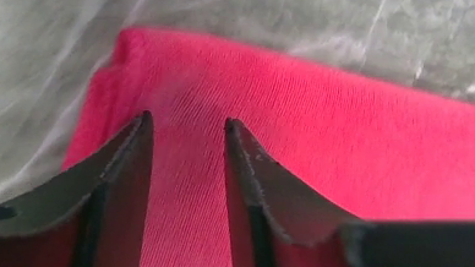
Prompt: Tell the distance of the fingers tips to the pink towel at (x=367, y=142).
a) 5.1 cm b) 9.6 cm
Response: b)

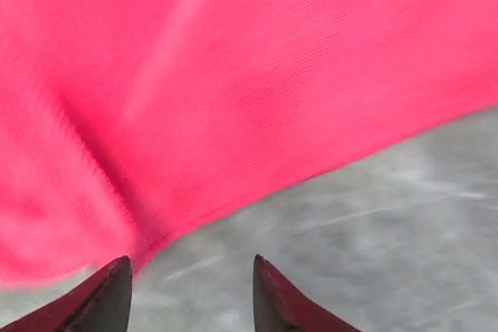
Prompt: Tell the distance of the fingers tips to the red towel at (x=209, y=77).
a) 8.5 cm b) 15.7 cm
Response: a)

